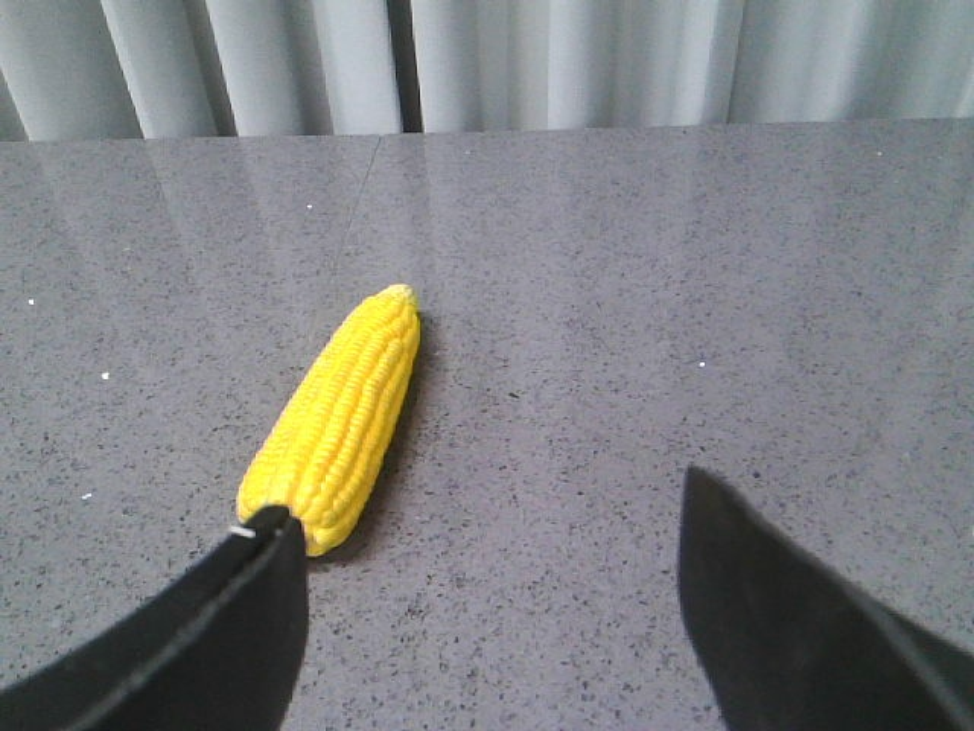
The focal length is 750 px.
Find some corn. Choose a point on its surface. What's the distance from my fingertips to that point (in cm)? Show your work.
Where the fingertips would meet: at (501, 553), depth ≈ 11.7 cm
Corn: at (315, 465), depth ≈ 30.3 cm
Ahead = object depth - fingertip depth = 30.3 - 11.7 = 18.6 cm
Right of the fingertips ≈ -7.0 cm
Down from the fingertips ≈ 1.5 cm
Straight-line distance = √(ahead² + right² + down²) = √(18.6² + (-7.0)² + 1.5²) = 19.9 cm
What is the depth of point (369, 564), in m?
0.319
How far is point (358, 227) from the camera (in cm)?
55.1
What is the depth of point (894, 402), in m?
0.382
